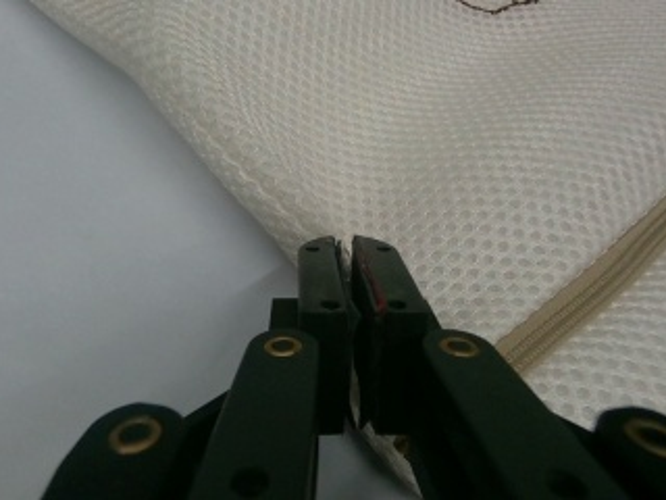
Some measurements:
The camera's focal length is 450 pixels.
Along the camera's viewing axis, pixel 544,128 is 16 centimeters out.
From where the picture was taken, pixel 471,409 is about 6 centimeters away.
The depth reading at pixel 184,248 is 13 centimeters.
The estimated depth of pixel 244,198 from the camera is 12 centimeters.
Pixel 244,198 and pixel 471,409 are 8 centimeters apart.
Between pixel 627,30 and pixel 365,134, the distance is 14 centimeters.
